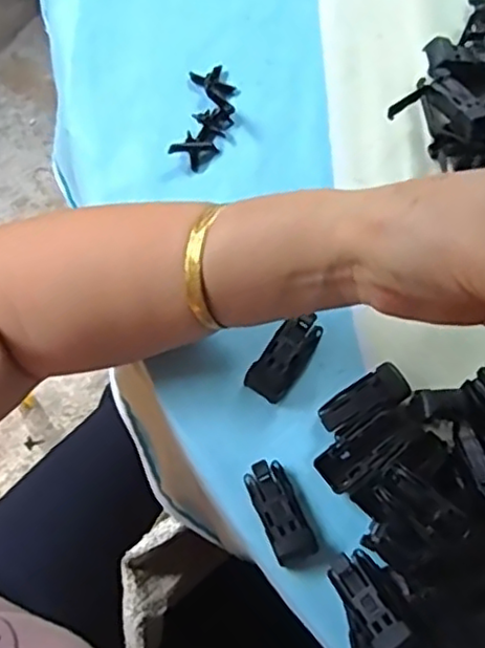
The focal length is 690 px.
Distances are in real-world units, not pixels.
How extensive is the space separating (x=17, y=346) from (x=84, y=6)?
231 millimetres

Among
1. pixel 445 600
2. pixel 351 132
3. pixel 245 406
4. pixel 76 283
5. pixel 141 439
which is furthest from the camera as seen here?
pixel 141 439

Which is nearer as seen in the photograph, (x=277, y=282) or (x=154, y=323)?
(x=277, y=282)

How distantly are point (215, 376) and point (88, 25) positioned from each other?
0.233 meters

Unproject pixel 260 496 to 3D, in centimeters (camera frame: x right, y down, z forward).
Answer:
(0.9, 8.1, 32.0)

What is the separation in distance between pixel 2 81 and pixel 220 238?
53.45 inches

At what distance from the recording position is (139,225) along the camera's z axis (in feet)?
1.022

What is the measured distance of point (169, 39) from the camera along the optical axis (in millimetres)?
418

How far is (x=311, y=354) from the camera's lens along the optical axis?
13.75 inches

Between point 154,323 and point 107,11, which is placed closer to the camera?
point 154,323

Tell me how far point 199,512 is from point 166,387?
0.131m

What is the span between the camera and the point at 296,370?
0.342 meters

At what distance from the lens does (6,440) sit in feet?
3.879

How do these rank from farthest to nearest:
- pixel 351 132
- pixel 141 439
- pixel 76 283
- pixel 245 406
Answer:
pixel 141 439 > pixel 351 132 > pixel 245 406 > pixel 76 283

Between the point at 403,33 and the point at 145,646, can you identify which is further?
the point at 145,646

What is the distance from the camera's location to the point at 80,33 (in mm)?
428

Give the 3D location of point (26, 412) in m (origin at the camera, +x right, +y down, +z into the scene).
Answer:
(-0.364, 0.152, 1.185)

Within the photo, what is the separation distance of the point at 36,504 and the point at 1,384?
0.324 m

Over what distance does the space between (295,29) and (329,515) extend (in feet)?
0.934

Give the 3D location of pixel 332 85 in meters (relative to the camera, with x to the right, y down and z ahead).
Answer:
(0.053, -0.139, 0.404)

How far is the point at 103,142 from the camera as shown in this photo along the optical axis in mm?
406

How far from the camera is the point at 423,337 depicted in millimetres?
361

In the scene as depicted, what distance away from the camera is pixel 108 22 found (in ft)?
1.404
